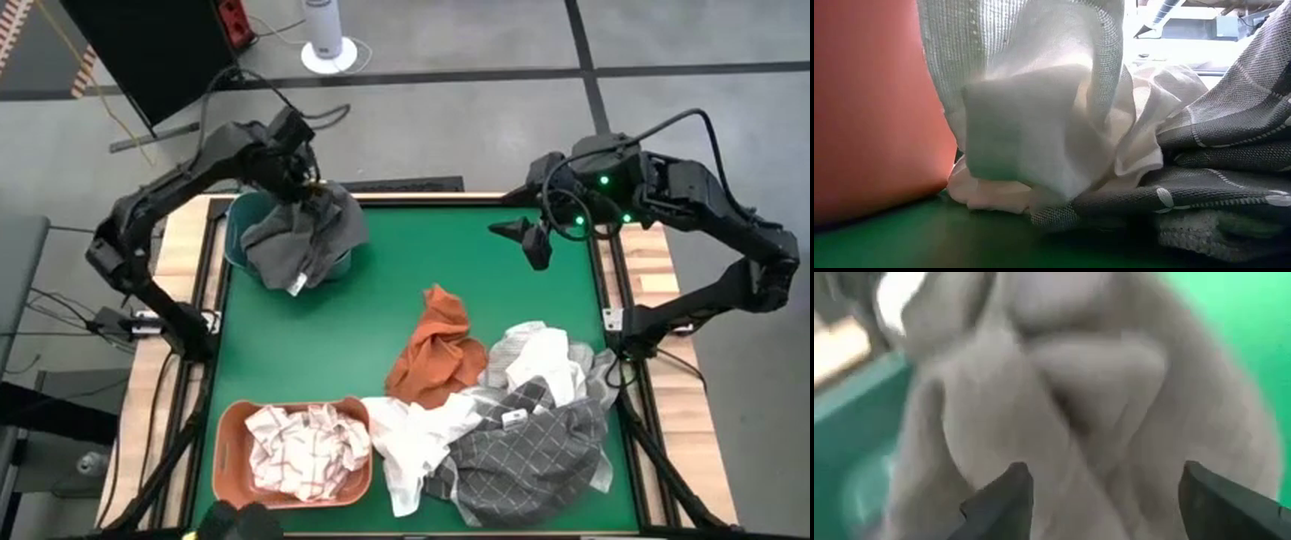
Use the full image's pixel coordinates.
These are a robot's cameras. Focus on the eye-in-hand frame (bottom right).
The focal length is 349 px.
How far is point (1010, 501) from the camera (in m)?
0.077
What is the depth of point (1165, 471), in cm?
17.6
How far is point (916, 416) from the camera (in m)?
0.153
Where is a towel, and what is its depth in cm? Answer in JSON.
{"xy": [1080, 406], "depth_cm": 15.3}
